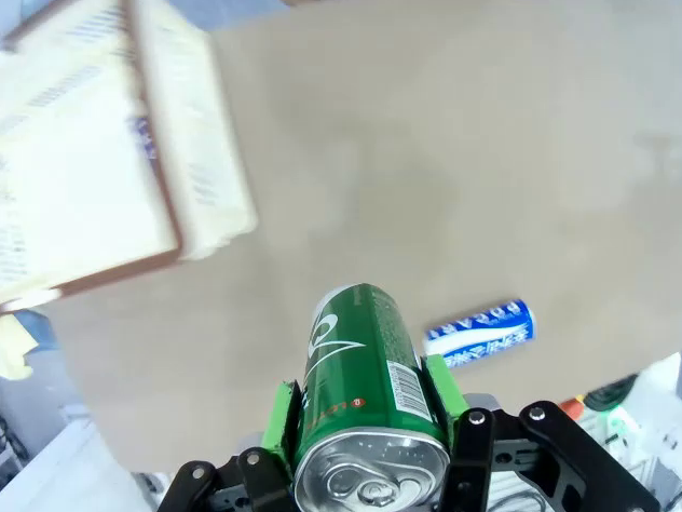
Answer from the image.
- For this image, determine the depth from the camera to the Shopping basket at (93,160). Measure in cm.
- 44.0 centimeters
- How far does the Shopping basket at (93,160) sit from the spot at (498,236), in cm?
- 53.2 centimeters
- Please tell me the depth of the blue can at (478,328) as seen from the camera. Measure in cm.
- 43.6 centimeters
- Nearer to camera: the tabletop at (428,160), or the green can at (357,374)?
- The green can
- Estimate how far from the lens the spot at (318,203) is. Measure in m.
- 0.449 meters
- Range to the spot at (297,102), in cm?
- 42.2 centimeters
